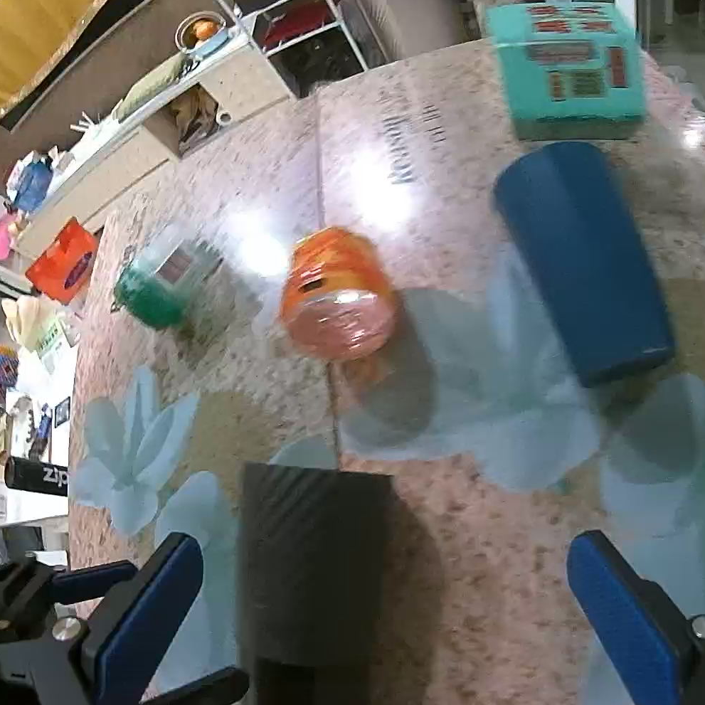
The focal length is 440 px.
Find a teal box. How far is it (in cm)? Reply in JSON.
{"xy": [568, 71], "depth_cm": 18.1}
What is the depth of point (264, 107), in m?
1.392
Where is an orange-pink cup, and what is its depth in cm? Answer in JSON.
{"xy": [337, 306], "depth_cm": 21.9}
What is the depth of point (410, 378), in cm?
25.5
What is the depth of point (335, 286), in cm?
21.1
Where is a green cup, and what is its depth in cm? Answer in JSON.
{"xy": [156, 284], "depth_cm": 28.7}
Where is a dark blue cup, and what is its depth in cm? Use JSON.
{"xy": [586, 260], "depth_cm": 17.4}
